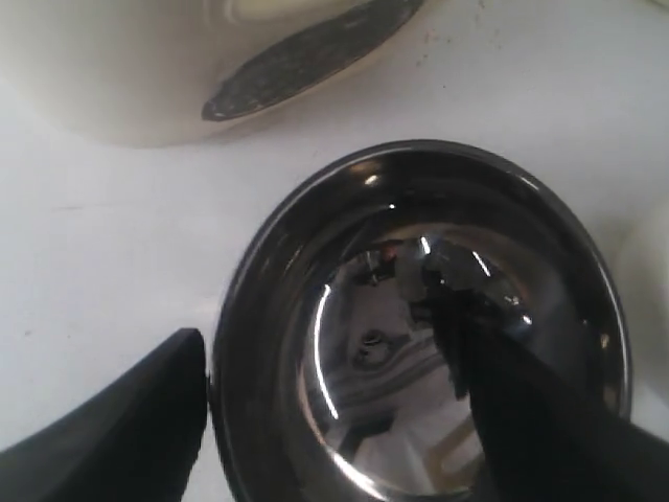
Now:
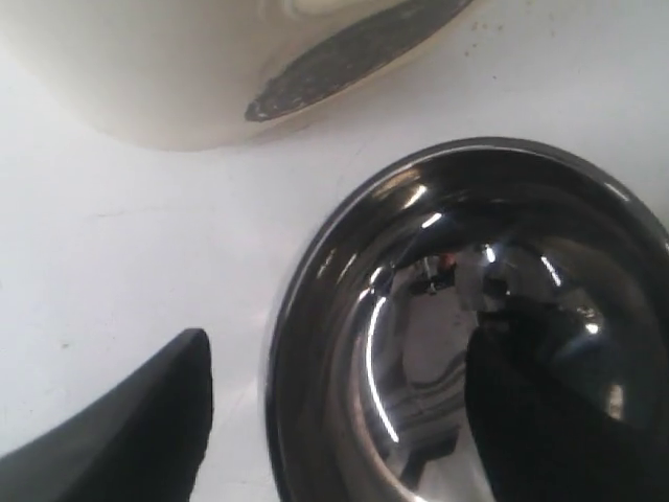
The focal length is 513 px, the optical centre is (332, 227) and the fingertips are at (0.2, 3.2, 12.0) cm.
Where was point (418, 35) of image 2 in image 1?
[367, 44]
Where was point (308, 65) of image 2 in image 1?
[259, 69]
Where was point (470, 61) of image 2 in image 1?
[421, 70]
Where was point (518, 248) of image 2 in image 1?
[451, 242]
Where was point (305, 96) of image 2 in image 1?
[261, 98]
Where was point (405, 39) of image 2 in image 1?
[353, 48]
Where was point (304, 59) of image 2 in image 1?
[254, 63]
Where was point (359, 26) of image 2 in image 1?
[304, 34]
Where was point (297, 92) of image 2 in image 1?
[252, 94]
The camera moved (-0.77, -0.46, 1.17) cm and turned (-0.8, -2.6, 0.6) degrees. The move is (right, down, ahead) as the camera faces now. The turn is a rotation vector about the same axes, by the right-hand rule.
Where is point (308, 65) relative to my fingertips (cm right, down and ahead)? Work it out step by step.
In image 1: (259, 69)
Lens distortion: small
Corrected for the turn = (259, 69) rotated by (0.8, 2.6, -0.6) degrees = (281, 63)
Parallax in x = 281 − 308 = -27 px
Pixels from centre = 281 − 332 = -51 px
Depth = (focal length × move right − pixels from centre × move ahead) / parallax = (513 × (-0.77) − (-51) × 1.17) / (-27) = (-395.01 − (-59.67)) / (-27) = -335.34 / (-27) = 12.4 cm
Right of the camera = (x − centre x) × depth / focal length = (308 − 332) × 12.4 / 513 = -0.6 cm
Down from the camera = (y − centre y) × depth / focal length = (65 − 227) × 12.4 / 513 = -3.9 cm
Offset = (right, down, depth) − fingertips = (-0.6, -3.9, 12.4) − (0.2, 3.2, 12.0) = (-0.8, -7.1, 0.4) cm
Between the fingers? no
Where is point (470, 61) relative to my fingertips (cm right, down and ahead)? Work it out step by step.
In image 1: (421, 70)
Lens distortion: small
Corrected for the turn = (421, 70) rotated by (0.8, 2.6, -0.6) degrees = (444, 60)
Parallax in x = 444 − 470 = -26 px
Pixels from centre = 444 − 332 = 112 px
Depth = (focal length × move right − pixels from centre × move ahead) / parallax = (513 × (-0.77) − 112 × 1.17) / (-26) = (-395.01 − 131.04) / (-26) = -526.05 / (-26) = 20.2 cm
Right of the camera = (x − centre x) × depth / focal length = (470 − 332) × 20.2 / 513 = 5.4 cm
Down from the camera = (y − centre y) × depth / focal length = (61 − 227) × 20.2 / 513 = -6.5 cm
Offset = (right, down, depth) − fingertips = (5.4, -6.5, 20.2) − (0.2, 3.2, 12.0) = (5.2, -9.7, 8.2) cm
Between the fingers? no
